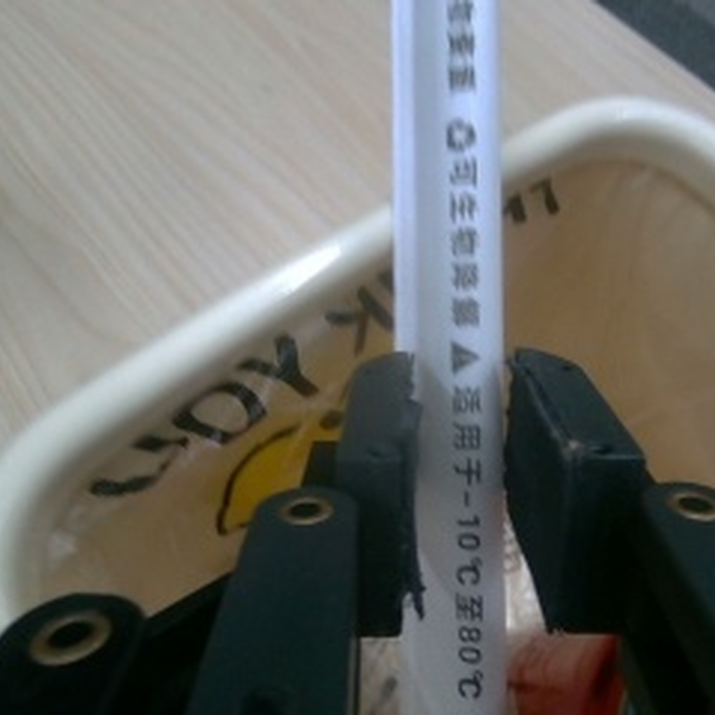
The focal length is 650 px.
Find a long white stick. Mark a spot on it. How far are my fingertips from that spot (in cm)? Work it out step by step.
Where the fingertips would meet: at (452, 395), depth ≈ 11.2 cm
Long white stick: at (448, 186), depth ≈ 9.8 cm
Forward = object depth − fingertip depth = 9.8 − 11.2 = -1.4 cm
Right of the fingertips ≈ -0.2 cm
Down from the fingertips ≈ -3.2 cm
Total distance = √(forward² + right² + down²) = √((-1.4)² + (-0.2)² + (-3.2)²) = 3.5 cm
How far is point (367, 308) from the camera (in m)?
0.113
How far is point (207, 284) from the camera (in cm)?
27.9
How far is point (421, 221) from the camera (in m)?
0.099
